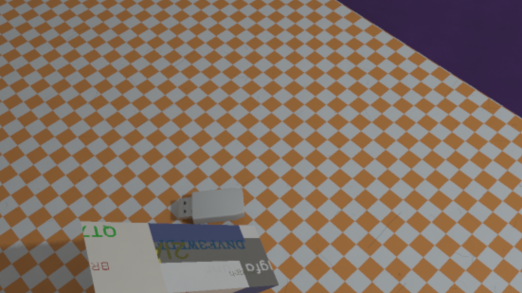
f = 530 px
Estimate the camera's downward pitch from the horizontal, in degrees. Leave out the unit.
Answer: 54
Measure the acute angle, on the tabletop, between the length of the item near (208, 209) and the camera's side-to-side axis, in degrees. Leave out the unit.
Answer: 5
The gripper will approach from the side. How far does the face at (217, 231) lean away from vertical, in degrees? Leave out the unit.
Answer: 52
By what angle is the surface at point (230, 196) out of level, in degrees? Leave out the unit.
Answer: 1
